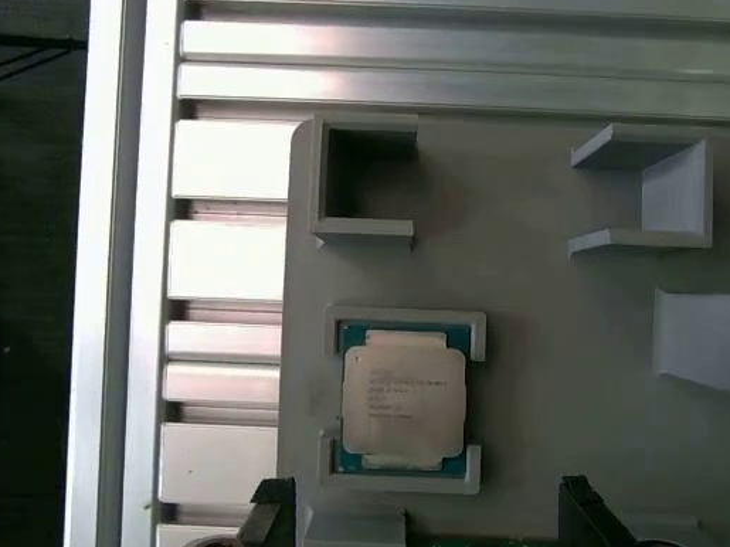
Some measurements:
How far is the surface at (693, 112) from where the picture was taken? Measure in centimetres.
Its depth is about 21.6 cm.
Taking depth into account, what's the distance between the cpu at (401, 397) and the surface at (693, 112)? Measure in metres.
They're about 0.160 m apart.
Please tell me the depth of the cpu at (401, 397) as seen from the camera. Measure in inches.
7.8 in.
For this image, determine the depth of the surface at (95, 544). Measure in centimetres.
It's about 22.4 cm away.
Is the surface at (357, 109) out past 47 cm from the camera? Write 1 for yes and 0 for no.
0
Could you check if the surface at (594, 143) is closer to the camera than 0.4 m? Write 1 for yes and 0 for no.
1
